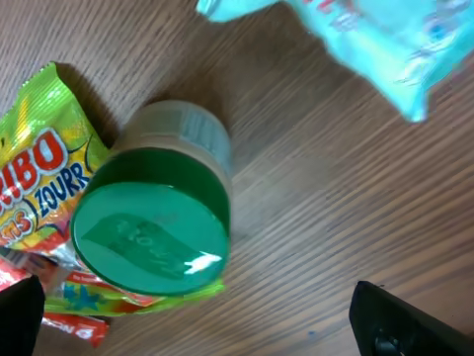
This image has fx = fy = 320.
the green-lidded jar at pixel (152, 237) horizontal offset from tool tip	left 2 cm
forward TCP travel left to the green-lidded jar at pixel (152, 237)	3 cm
